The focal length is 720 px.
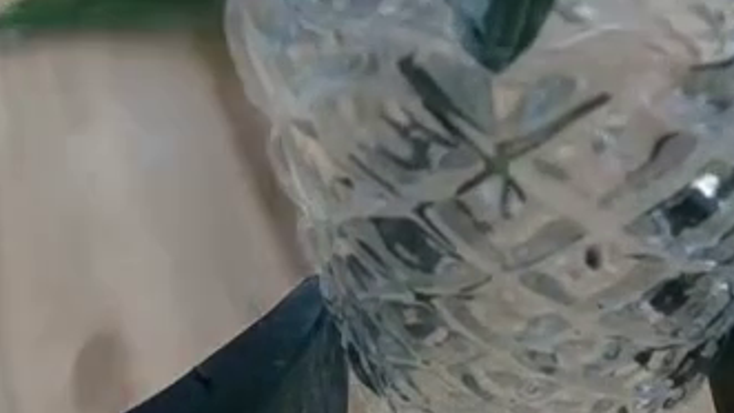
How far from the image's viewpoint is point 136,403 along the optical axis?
23.9 cm

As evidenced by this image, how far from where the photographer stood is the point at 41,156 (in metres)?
0.30

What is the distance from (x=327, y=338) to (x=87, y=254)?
0.20m

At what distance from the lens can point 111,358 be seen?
248 mm

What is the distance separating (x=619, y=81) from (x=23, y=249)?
0.26m

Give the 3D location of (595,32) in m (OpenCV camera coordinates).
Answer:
(0.019, -0.014, 0.057)

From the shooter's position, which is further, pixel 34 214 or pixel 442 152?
pixel 34 214

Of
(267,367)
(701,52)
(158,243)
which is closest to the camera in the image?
(701,52)

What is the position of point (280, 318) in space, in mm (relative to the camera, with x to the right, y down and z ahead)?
(-10, 14, 92)

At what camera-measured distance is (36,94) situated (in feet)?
1.04

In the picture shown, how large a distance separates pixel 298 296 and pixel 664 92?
0.190 feet

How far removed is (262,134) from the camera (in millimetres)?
309

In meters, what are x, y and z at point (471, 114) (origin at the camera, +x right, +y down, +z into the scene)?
(0.009, -0.008, 0.060)

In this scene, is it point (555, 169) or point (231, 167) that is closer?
point (555, 169)

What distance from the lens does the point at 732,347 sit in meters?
0.09

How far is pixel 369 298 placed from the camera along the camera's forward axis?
0.08 meters

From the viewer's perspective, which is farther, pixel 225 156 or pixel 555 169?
pixel 225 156

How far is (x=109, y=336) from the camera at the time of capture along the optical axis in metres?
0.25

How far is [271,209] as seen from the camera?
0.932 ft

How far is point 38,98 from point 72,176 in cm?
4.8

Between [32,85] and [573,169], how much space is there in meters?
0.31

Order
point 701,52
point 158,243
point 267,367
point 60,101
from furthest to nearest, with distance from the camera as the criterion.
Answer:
1. point 60,101
2. point 158,243
3. point 267,367
4. point 701,52
